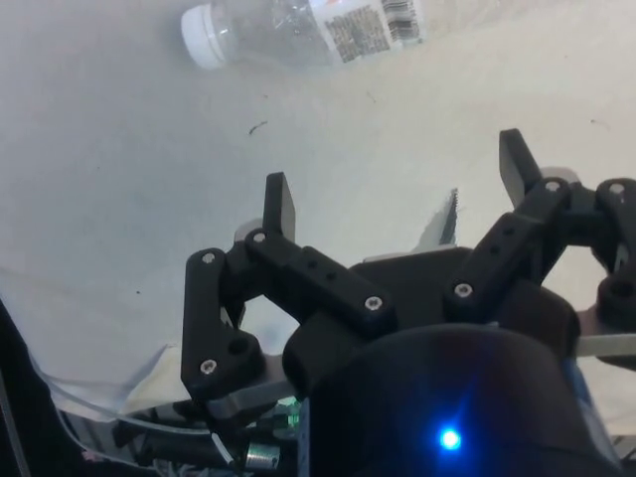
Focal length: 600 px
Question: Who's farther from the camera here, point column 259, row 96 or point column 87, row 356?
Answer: point column 87, row 356

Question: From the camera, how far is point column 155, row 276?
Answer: 51.9 cm

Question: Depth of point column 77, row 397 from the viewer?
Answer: 65.7 cm

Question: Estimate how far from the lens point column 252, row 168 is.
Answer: 43.0 cm

